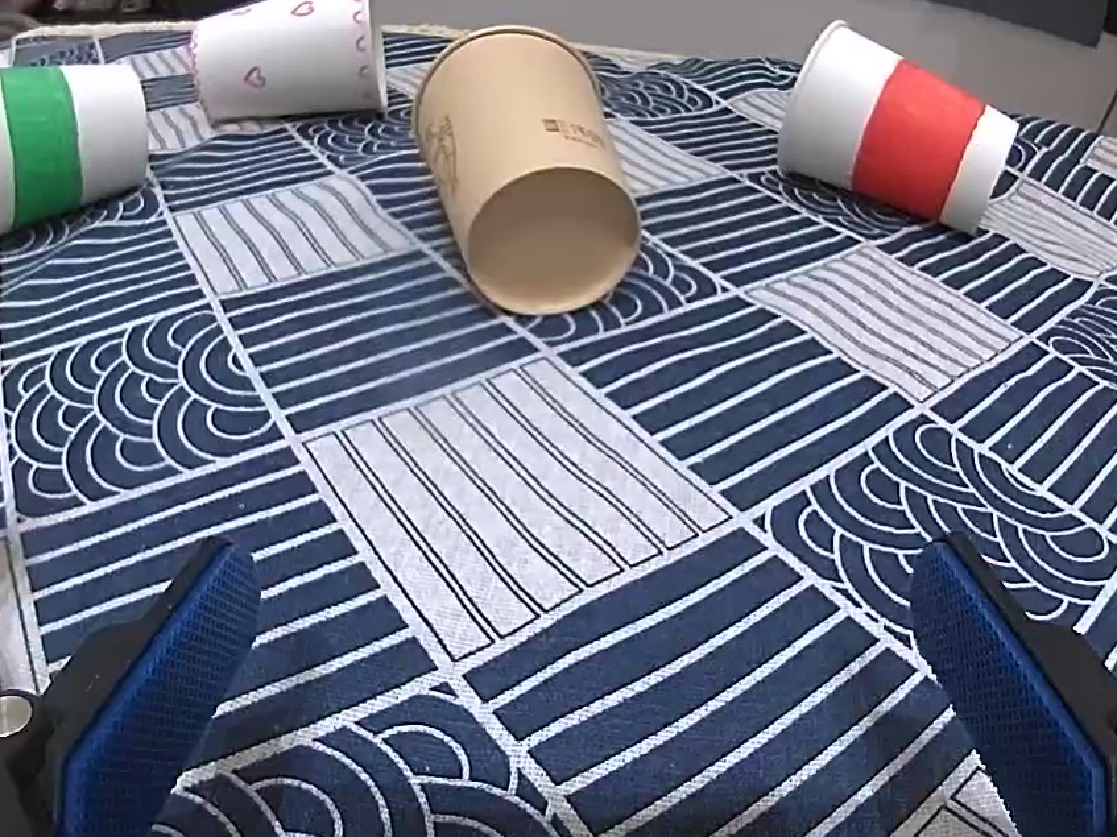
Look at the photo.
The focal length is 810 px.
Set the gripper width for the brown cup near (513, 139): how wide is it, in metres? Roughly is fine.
0.05 metres
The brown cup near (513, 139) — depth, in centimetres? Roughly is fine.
22 centimetres
